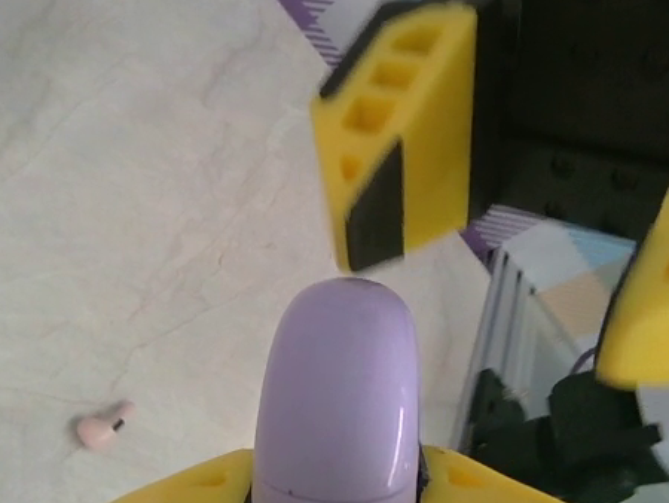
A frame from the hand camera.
- Need depth of the point at x=304, y=377 from the camera. Measure in centimeters. Format: JSON
- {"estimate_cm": 7}
- Need depth of the point at x=415, y=173 from the camera. Measure in centimeters. Format: JSON
- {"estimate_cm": 12}
- Need depth of the point at x=113, y=372 from the camera. Measure in centimeters. Format: JSON
- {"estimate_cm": 30}
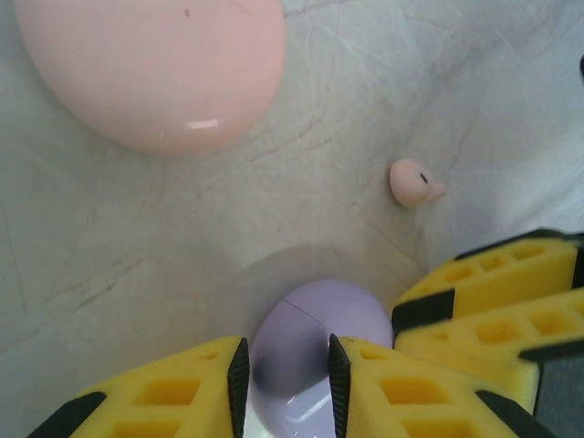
- Need depth of the point at x=399, y=283 from the camera. Measure in centimeters. Format: JSON
- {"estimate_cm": 14}
- Need depth of the point at x=310, y=279 from the camera. Measure in centimeters. Format: JSON
- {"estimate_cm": 11}
- Need depth of the point at x=411, y=245 from the camera. Measure in centimeters. Format: JSON
- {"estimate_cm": 14}
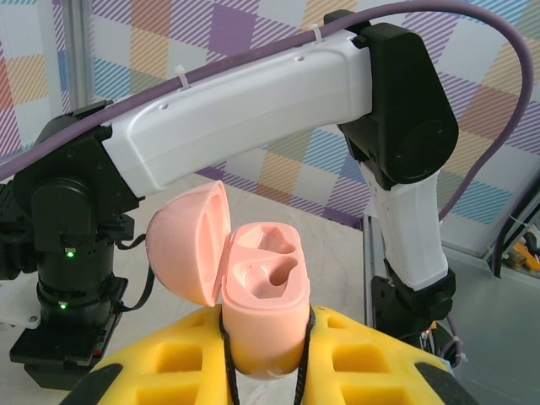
- Need depth of the point at x=338, y=62 from the camera. Measure in centimeters. Format: JSON
- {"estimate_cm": 21}
- Need depth of the point at x=261, y=335 from the camera. Measure in centimeters. Format: JSON
- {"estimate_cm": 7}
- Need depth of the point at x=277, y=233 from the camera. Measure in centimeters. Format: JSON
- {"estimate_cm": 10}
